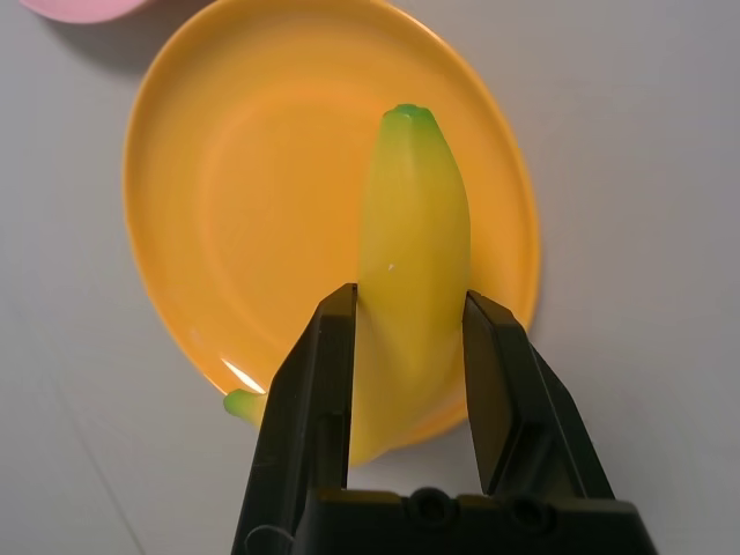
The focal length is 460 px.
ok so the spot at (526, 208) and the banana near (412, 267), which one is further away from the camera in this shot -> Comparing how far the spot at (526, 208) and the banana near (412, 267) are from the camera, the farther is the spot at (526, 208).
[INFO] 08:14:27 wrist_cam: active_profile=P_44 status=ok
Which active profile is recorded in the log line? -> P_44
The spot at (490, 361) is how far from the camera, in metres? -> The photo places the spot at (490, 361) at a depth of 0.103 m.
camera to the spot at (174, 123) distance pls
I need it in metres. -> The range from the camera to the spot at (174, 123) is 0.218 m.
is the spot at (167, 289) closer than 0.4 m to the camera -> Yes.
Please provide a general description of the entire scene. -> A dark two-fingered gripper is positioned around a yellow banana with green ends, which appears to be artificial. Beneath it is a round orange plate resting on a plain, light grey surface. Part of a pink object is visible at the upper left edge.
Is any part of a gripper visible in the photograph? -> Yes, it is.
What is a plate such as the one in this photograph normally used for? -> Serving or holding food.
